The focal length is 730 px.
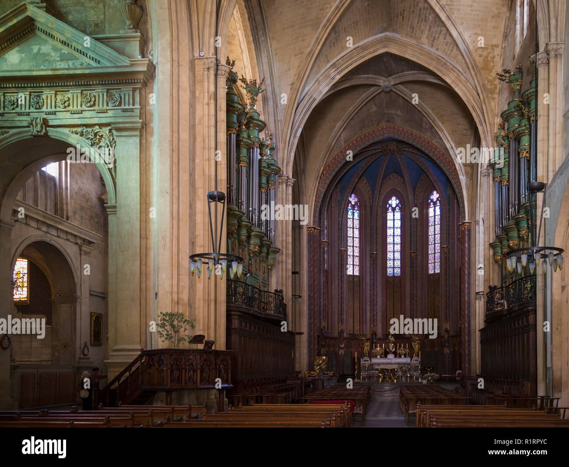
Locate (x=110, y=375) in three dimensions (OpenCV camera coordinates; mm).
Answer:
(-3748, 3043, 15586)

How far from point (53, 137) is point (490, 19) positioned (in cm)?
1680

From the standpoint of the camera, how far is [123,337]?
15.8m

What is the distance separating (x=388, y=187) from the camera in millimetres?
43750

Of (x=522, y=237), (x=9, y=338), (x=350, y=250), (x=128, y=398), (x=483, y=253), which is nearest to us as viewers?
(x=128, y=398)

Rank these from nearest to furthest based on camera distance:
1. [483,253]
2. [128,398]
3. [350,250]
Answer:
[128,398] → [483,253] → [350,250]

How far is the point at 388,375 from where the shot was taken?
35.6 m

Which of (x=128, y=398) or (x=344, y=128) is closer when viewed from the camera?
(x=128, y=398)

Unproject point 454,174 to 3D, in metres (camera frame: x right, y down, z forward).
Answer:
(8.35, -2.89, 35.59)

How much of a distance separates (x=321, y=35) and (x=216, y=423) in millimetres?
21190

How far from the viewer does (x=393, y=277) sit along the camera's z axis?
43406mm

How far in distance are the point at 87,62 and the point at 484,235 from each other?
17.2 m

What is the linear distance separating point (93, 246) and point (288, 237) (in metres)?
8.12

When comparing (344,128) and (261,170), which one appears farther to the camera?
(344,128)

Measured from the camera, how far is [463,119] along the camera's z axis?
3347 centimetres

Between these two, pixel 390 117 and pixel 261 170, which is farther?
pixel 390 117

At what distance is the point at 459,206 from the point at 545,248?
2507cm

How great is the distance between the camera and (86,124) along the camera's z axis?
16.8 m

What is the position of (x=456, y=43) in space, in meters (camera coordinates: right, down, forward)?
(6.52, -7.18, 27.45)

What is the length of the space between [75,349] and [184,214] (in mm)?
9824

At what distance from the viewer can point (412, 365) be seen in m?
35.1

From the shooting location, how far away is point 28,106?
16938mm

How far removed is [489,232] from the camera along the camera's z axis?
26.9 m
